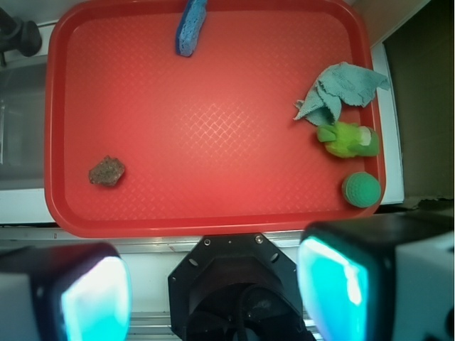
Judging from the image, the plush at pixel (348, 139) is about 6.9 centimeters long.
The ball at pixel (361, 189) has a width of 4.0 centimeters.
The true width of the plush at pixel (348, 139) is 3.9 centimeters.
